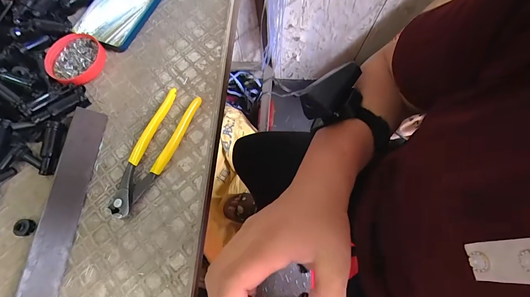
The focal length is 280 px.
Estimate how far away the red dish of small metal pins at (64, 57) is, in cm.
39.8
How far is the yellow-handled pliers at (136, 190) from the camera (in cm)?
34.1
